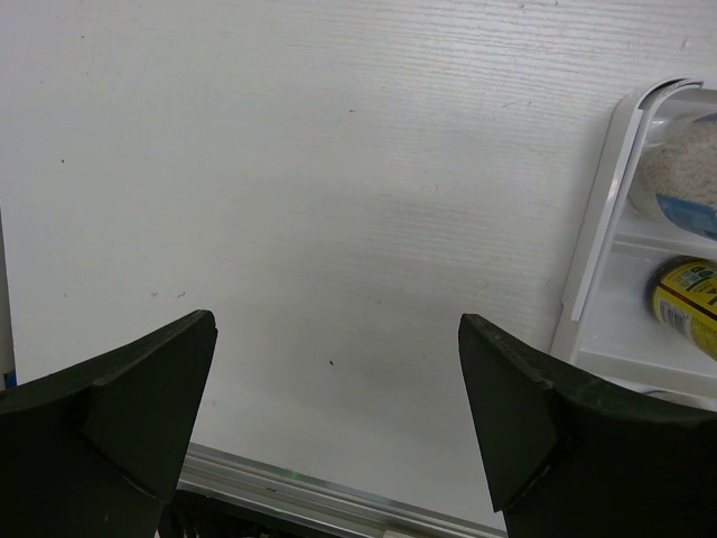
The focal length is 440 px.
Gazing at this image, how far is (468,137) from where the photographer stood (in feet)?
0.915

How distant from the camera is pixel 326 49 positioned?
286 millimetres

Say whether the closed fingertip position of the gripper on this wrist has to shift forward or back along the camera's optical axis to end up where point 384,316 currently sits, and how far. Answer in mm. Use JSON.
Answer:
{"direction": "forward", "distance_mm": 172}

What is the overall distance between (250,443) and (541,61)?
36.0 centimetres

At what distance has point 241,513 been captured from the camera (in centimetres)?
39.4

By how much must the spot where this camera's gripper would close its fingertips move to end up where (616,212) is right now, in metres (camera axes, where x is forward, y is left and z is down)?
(0.083, -0.148, -0.049)

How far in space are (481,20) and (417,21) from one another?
38mm

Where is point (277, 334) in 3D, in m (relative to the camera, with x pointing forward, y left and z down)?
(0.347, 0.057, 0.048)

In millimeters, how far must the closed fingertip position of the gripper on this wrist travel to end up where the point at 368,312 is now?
176

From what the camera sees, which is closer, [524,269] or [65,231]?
[524,269]

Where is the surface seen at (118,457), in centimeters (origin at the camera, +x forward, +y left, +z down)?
(9.1, 4.9, 3.9)

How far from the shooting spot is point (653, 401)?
0.249ft

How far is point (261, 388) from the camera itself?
363 millimetres

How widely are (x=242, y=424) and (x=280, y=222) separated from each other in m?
0.180

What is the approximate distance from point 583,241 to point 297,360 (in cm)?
21.9

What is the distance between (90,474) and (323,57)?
27.5cm

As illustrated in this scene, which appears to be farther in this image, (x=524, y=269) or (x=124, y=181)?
(x=124, y=181)

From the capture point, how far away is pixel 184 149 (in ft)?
1.073

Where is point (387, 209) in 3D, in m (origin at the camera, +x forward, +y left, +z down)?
(0.302, -0.025, -0.044)

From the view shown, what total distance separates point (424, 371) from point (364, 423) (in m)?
0.067

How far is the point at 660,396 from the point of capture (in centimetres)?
27.7

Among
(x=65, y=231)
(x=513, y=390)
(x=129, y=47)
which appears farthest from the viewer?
(x=65, y=231)

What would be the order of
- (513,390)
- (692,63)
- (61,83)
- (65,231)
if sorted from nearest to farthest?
(513,390)
(692,63)
(61,83)
(65,231)

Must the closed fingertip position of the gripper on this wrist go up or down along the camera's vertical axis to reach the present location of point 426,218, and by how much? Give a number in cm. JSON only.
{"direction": "up", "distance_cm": 5.4}

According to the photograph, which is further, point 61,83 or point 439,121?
point 61,83

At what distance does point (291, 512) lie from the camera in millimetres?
389

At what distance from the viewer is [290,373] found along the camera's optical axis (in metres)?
0.353
